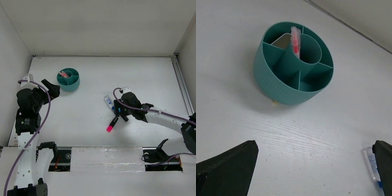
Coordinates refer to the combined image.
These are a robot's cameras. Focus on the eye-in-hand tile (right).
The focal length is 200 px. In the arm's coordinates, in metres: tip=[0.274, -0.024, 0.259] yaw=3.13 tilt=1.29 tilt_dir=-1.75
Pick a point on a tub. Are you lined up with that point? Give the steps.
Tub: at (292, 65)
Where the gripper would land, going straight down: (249, 173)
Gap right in the image ≈ 0.035 m
Gap up in the image ≈ 0.184 m
Image right, in the arm's axes = (cos(yaw), sin(yaw)) = (cos(3.13), sin(3.13)) = (-1.000, 0.012)
Image up, in the arm's axes = (-sin(yaw), cos(yaw)) = (-0.012, -1.000)
Move = gap right × image right + gap up × image up = 0.035 × (-1.000, 0.012) + 0.184 × (-0.012, -1.000) = (-0.037, -0.184) m
Target = tip + move = (0.274, -0.024) + (-0.037, -0.184) = (0.237, -0.208) m
Distance to move = √((-0.037)² + (-0.184)²) = 0.188 m
Lined up (within 0.02 m)? 0.188 ≥ 0.02, so no
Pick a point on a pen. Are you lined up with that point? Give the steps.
Pen: at (296, 40)
Where the gripper would land, going straight down: (249, 173)
Gap right in the image ≈ 0.021 m
Gap up in the image ≈ 0.200 m
Image right, in the arm's axes = (cos(yaw), sin(yaw)) = (cos(3.13), sin(3.13)) = (-1.000, 0.012)
Image up, in the arm's axes = (-sin(yaw), cos(yaw)) = (-0.012, -1.000)
Move = gap right × image right + gap up × image up = 0.021 × (-1.000, 0.012) + 0.200 × (-0.012, -1.000) = (-0.023, -0.200) m
Target = tip + move = (0.274, -0.024) + (-0.023, -0.200) = (0.251, -0.224) m
Distance to move = √((-0.023)² + (-0.200)²) = 0.201 m
Lined up (within 0.02 m)? 0.201 ≥ 0.02, so no
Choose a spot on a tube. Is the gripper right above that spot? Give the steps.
Tube: at (371, 163)
Where the gripper would land, going straight down: (249, 173)
Gap right in the image ≈ 0.294 m
Gap up in the image ≈ 0.040 m
Image right, in the arm's axes = (cos(yaw), sin(yaw)) = (cos(3.13), sin(3.13)) = (-1.000, 0.012)
Image up, in the arm's axes = (-sin(yaw), cos(yaw)) = (-0.012, -1.000)
Move = gap right × image right + gap up × image up = 0.294 × (-1.000, 0.012) + 0.040 × (-0.012, -1.000) = (-0.294, -0.036) m
Target = tip + move = (0.274, -0.024) + (-0.294, -0.036) = (-0.020, -0.060) m
Distance to move = √((-0.294)² + (-0.036)²) = 0.296 m
Lined up (within 0.02 m)? 0.296 ≥ 0.02, so no
